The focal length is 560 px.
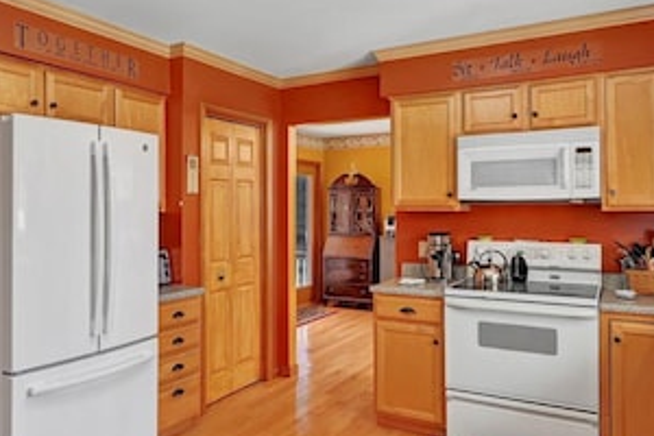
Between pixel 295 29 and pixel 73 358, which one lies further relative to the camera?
pixel 295 29

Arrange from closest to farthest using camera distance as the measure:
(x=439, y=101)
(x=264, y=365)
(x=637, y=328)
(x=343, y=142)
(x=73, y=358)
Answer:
(x=73, y=358) < (x=637, y=328) < (x=439, y=101) < (x=264, y=365) < (x=343, y=142)

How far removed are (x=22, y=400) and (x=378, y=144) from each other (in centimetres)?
603

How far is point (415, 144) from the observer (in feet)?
12.4

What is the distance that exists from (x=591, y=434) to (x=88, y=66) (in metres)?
3.31

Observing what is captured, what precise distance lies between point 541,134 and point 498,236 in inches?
29.8

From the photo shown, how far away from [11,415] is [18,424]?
5 cm

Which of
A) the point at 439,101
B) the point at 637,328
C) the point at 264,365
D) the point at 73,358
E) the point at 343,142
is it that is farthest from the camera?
the point at 343,142

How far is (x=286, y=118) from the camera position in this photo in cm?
460

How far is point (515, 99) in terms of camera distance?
11.5 feet

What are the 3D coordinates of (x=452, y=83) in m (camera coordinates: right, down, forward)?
(0.78, -0.86, 3.66)

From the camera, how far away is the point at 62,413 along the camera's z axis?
240 centimetres

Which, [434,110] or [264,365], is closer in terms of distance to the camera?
[434,110]

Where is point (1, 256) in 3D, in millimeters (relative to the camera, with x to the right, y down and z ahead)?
(-1375, 158, 2237)

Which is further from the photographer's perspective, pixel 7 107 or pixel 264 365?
pixel 264 365

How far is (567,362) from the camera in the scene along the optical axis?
304 centimetres

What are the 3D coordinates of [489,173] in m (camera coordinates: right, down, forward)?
(0.95, -0.28, 3.47)

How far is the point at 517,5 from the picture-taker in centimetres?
306

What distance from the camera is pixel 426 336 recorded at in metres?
3.43

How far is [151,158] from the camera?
9.43 ft

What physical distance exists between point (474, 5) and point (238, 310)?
2570mm

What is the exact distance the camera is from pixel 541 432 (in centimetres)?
311

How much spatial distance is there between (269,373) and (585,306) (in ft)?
7.95
